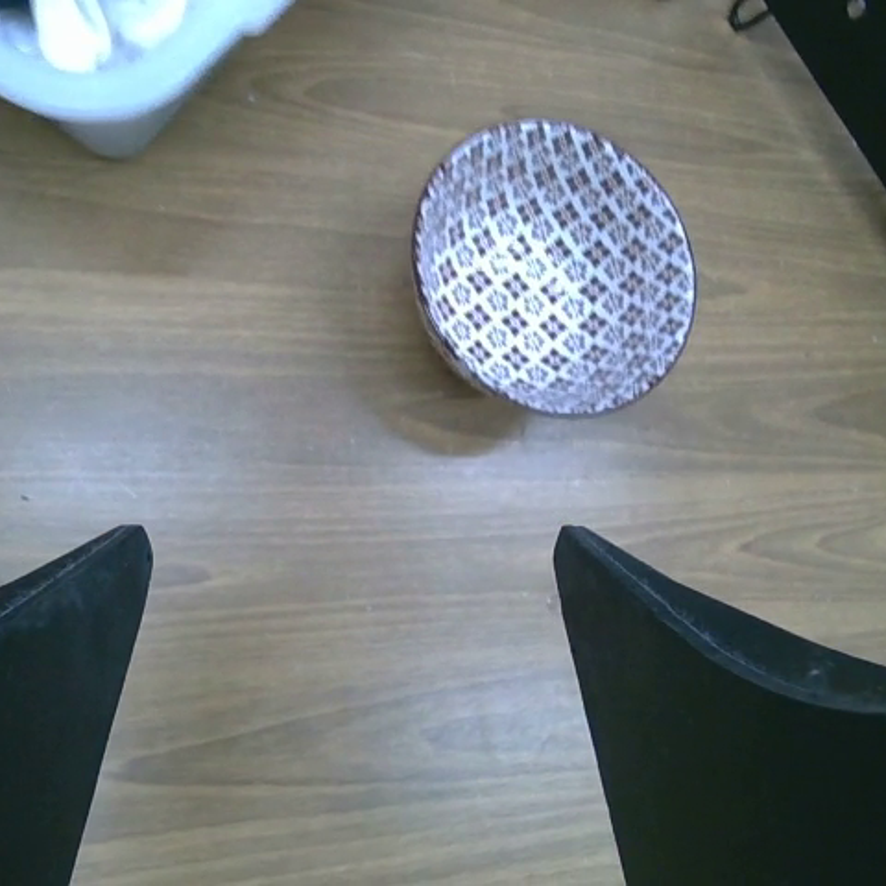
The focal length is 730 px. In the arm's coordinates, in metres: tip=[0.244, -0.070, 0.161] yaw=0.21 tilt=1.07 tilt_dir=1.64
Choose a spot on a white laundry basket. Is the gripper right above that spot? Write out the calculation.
White laundry basket: pixel (115, 109)
Going straight down, the gripper lands at: (276, 561)
Offset right in the image ≈ -0.057 m
Offset up in the image ≈ 0.120 m
Image right, in the arm's axes = (cos(yaw), sin(yaw)) = (cos(0.21), sin(0.21)) = (0.978, 0.208)
Image up, in the arm's axes = (-sin(yaw), cos(yaw)) = (-0.208, 0.978)
Move = offset right × image right + offset up × image up = -0.057 × (0.978, 0.208) + 0.120 × (-0.208, 0.978) = (-0.081, 0.106) m
New position = tip + move = (0.244, -0.070) + (-0.081, 0.106) = (0.163, 0.036) m
Length of the move = √((-0.081)² + 0.106²) = 0.133 m
Lined up (within 0.02 m)? 0.133 ≥ 0.02, so no
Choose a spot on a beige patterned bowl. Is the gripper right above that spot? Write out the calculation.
Beige patterned bowl: pixel (554, 268)
Going straight down, the gripper lands at: (276, 561)
Offset right in the image ≈ 0.119 m
Offset up in the image ≈ 0.130 m
Image right, in the arm's axes = (cos(yaw), sin(yaw)) = (cos(0.21), sin(0.21)) = (0.978, 0.208)
Image up, in the arm's axes = (-sin(yaw), cos(yaw)) = (-0.208, 0.978)
Move = offset right × image right + offset up × image up = 0.119 × (0.978, 0.208) + 0.130 × (-0.208, 0.978) = (0.089, 0.152) m
New position = tip + move = (0.244, -0.070) + (0.089, 0.152) = (0.333, 0.082) m
Length of the move = √(0.089² + 0.152²) = 0.176 m
Lined up (within 0.02 m)? 0.176 ≥ 0.02, so no
